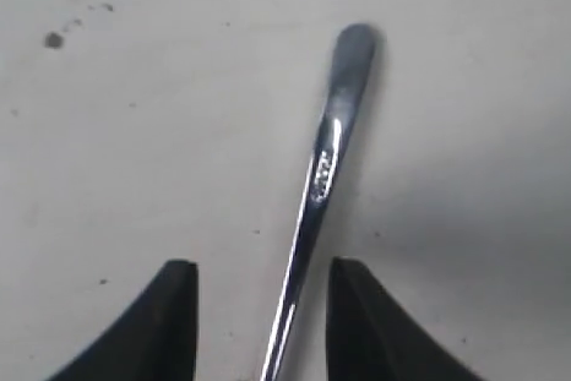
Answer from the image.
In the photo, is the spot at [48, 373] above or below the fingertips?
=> below
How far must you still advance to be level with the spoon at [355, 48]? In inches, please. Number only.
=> 2.1
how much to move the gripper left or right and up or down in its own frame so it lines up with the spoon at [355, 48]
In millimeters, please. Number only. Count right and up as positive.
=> [24, 40]
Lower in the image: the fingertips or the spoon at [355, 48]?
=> the fingertips
